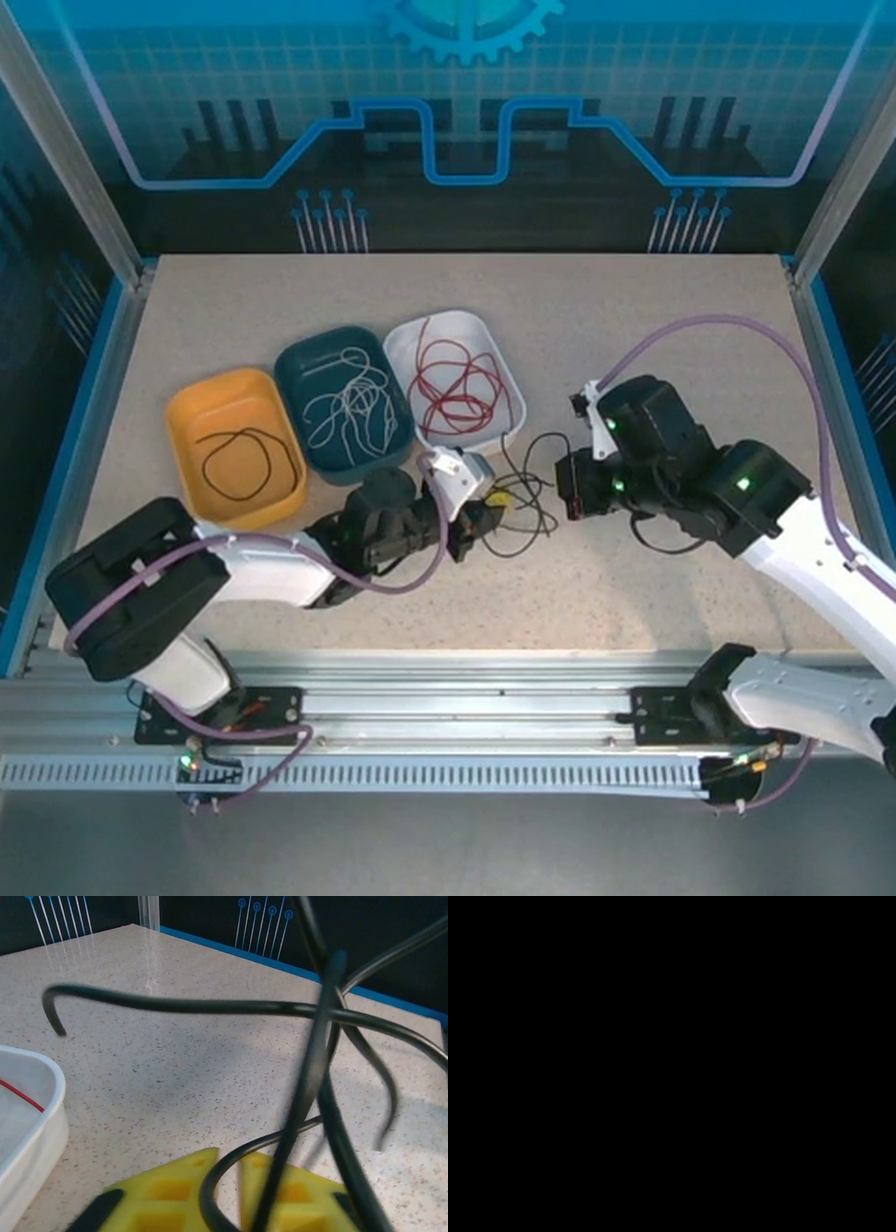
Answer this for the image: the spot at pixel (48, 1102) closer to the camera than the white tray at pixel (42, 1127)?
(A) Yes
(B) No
B
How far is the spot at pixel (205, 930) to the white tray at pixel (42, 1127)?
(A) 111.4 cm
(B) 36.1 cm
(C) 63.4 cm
C
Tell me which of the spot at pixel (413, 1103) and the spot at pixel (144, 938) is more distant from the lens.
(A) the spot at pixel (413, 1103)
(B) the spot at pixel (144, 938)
B
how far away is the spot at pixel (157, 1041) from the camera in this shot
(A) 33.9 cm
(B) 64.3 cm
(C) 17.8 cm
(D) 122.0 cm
A
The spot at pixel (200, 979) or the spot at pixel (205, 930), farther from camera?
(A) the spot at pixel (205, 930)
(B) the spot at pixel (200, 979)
A
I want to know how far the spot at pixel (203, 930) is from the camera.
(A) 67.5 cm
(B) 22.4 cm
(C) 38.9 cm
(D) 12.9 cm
A
